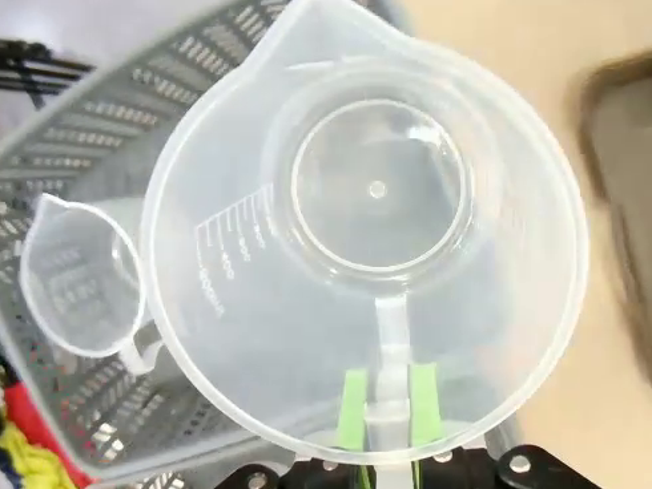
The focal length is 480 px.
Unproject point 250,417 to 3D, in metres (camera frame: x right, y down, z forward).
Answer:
(-0.018, 0.040, 0.105)

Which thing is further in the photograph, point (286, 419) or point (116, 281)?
point (116, 281)

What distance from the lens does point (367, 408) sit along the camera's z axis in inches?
4.70

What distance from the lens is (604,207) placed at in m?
0.336

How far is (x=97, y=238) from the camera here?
1.142 feet

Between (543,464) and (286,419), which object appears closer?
(543,464)

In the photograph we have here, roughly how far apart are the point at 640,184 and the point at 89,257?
43.4cm

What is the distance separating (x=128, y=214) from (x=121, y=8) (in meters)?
1.265

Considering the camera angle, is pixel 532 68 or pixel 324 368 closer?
pixel 324 368

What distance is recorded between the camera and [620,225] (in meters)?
0.333

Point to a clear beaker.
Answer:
[367,207]

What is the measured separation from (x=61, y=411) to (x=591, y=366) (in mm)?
418

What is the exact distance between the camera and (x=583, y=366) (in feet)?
1.185

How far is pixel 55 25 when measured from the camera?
4.128ft

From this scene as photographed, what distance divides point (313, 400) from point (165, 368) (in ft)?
1.012

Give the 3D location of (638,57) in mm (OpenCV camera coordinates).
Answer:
(226, -141, 284)

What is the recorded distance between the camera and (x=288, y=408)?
0.377 ft

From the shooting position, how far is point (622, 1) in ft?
1.000
